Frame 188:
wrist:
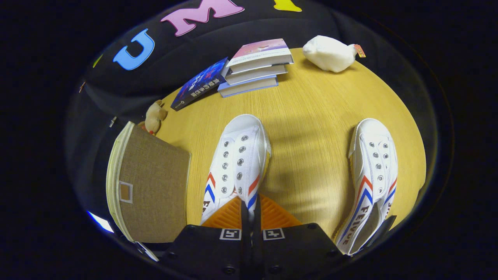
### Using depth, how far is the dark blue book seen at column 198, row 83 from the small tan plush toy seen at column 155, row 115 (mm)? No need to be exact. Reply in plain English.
They're about 297 millimetres apart.

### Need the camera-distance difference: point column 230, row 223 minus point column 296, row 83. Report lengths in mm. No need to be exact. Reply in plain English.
Just about -198 millimetres.

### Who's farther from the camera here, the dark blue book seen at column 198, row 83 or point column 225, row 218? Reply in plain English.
It's the dark blue book seen at column 198, row 83.

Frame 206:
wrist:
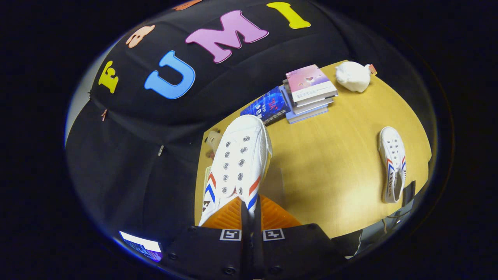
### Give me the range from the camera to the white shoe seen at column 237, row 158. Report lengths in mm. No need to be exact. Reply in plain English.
Approximately 153 millimetres.

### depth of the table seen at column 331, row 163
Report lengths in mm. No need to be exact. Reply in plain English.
324 millimetres.

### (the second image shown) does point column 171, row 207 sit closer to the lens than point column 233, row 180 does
no

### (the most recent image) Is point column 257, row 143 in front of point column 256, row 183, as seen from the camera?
no

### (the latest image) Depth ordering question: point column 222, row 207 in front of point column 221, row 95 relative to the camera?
yes

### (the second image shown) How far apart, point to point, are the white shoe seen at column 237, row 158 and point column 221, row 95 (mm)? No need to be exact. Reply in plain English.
Around 722 millimetres, point to point.

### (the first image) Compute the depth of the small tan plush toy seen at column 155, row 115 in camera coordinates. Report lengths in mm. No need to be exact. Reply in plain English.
It's about 452 millimetres away.

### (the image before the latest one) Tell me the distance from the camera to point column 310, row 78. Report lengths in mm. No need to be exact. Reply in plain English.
I'd say 272 millimetres.

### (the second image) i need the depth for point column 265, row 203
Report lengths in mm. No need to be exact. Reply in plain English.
119 millimetres or so.

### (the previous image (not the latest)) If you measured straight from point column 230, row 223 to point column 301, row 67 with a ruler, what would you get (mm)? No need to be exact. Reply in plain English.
Best guess: 465 millimetres.

